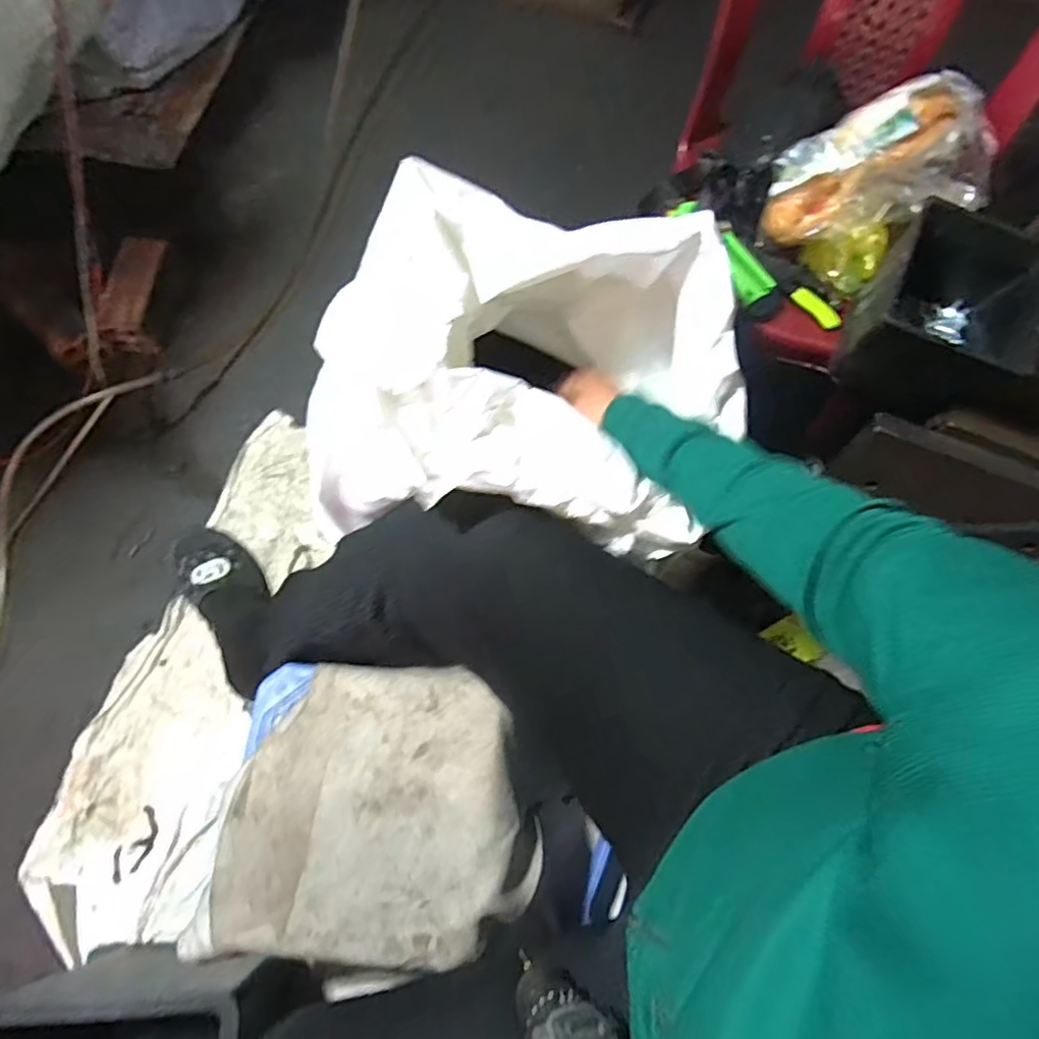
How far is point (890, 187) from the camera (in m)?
0.56
